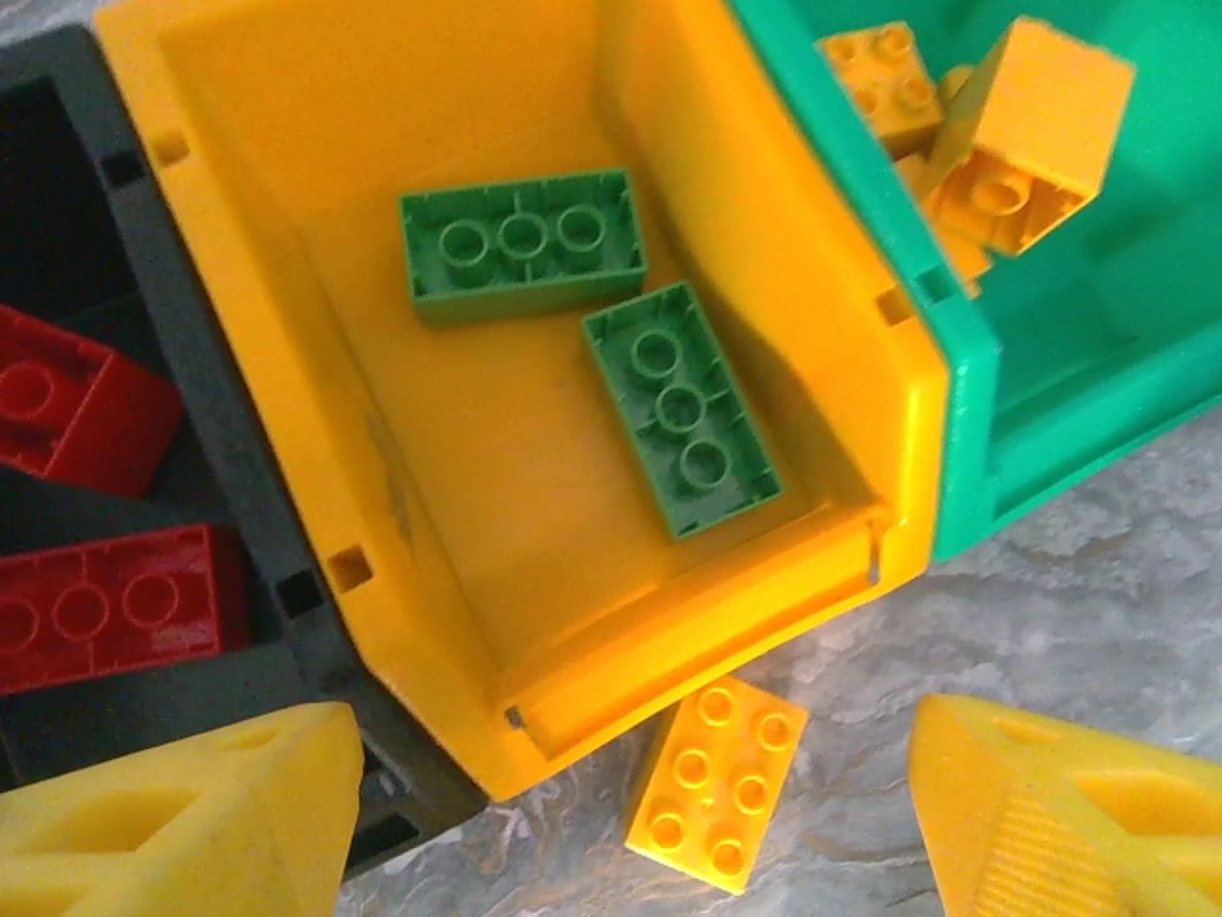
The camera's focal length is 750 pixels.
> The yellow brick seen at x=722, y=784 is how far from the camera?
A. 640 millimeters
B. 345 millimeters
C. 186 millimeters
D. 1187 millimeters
C. 186 millimeters
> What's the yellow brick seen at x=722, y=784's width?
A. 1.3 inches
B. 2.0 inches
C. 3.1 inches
A. 1.3 inches
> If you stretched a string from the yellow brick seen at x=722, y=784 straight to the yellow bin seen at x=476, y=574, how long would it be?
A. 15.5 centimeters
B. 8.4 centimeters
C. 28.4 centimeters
B. 8.4 centimeters
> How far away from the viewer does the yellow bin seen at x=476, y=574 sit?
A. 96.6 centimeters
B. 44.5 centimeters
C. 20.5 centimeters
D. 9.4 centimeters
C. 20.5 centimeters
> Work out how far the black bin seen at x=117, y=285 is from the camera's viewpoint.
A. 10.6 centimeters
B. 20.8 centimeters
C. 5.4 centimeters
B. 20.8 centimeters
